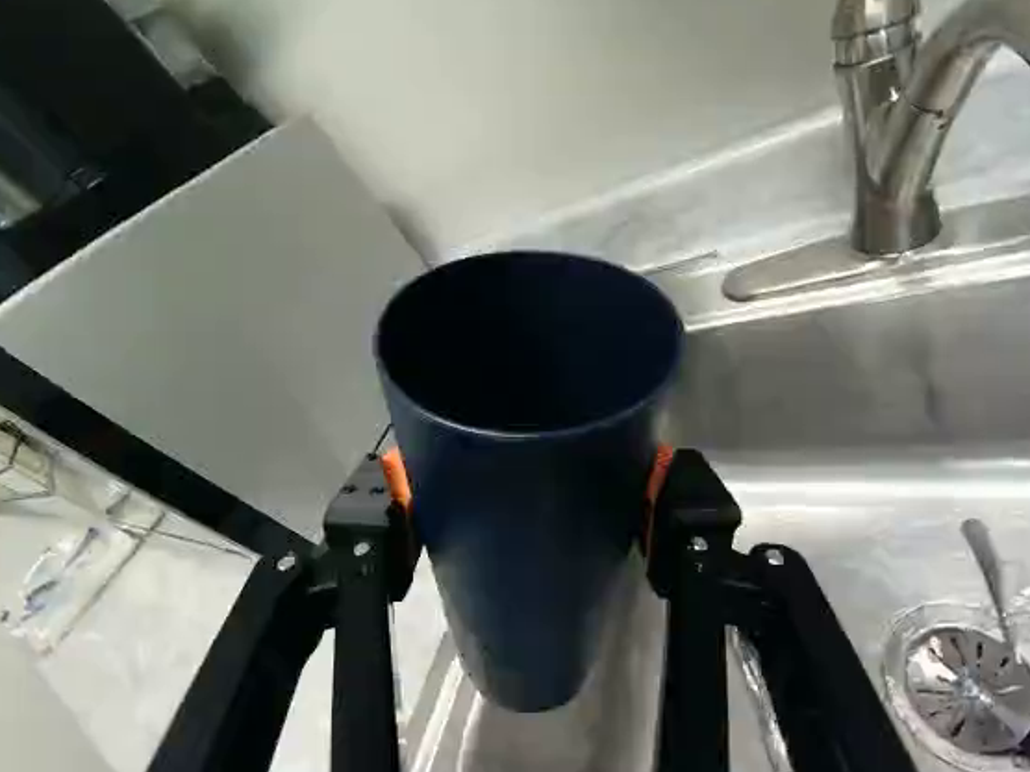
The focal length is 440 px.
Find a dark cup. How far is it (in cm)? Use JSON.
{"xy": [528, 363], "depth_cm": 17.1}
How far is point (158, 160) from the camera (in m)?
0.373
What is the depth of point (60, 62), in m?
0.327
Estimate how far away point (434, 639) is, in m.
0.349
